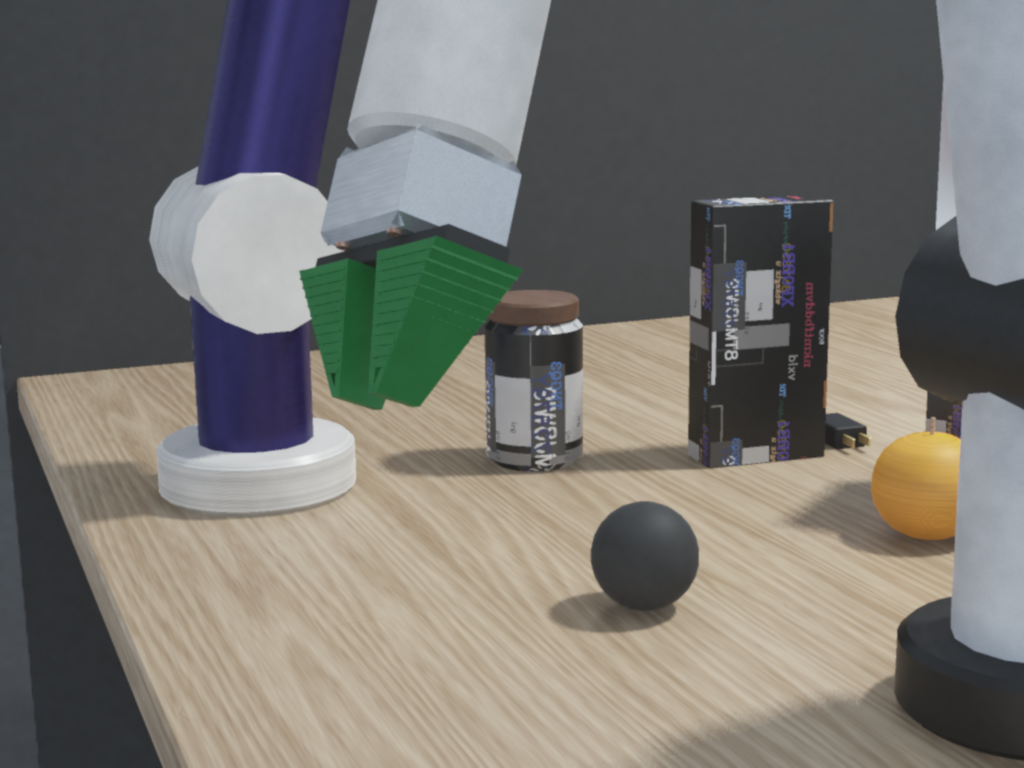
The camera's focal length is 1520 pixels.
Measured end to end, the box located at (759,329) is approximately 184 mm.
Measured across, the ball comes to 55 mm.
The jar is at a depth of 1029 mm.
Tip to tip, the jar measures about 125 mm.
The jar measures 67 mm across.
Of the plug and the ball, the one in front from the camera's view is the ball.
The Euclidean distance from the jar located at (534,381) to the box located at (759,329) measures 158 mm.
